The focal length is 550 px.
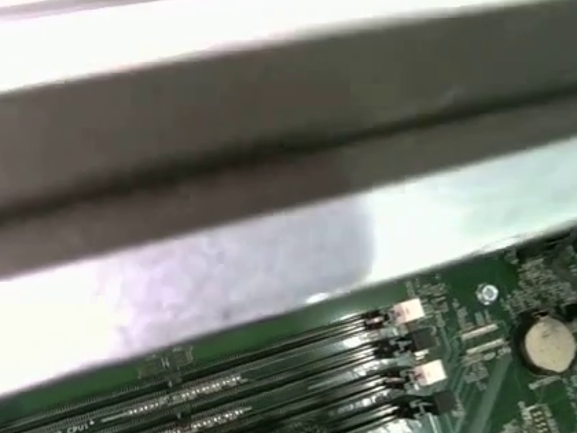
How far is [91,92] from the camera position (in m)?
0.03

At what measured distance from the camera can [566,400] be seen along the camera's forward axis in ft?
0.66

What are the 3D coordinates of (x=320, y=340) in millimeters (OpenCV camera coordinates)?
(11, 42, 185)

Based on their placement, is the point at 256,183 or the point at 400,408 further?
the point at 400,408

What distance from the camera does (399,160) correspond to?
0.130ft

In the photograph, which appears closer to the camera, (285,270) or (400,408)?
(285,270)

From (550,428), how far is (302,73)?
0.670 ft

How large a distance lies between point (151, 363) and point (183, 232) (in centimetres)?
15.0

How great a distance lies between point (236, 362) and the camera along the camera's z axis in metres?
0.18

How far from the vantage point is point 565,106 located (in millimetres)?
44

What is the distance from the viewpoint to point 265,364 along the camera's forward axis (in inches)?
7.05

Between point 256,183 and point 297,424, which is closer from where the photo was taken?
point 256,183

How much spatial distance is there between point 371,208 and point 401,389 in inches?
6.21

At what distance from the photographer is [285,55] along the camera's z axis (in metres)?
0.04

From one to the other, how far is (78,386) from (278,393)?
0.06 meters

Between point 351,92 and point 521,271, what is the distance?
196 millimetres

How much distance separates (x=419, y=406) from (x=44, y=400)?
119 millimetres

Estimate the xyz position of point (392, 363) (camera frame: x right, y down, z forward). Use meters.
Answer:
(0.035, 0.050, 0.184)

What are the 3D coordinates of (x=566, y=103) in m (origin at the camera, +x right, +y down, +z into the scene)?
(0.022, -0.009, 0.044)

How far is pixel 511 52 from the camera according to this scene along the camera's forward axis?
0.140 feet

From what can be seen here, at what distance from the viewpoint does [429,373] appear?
0.17 m
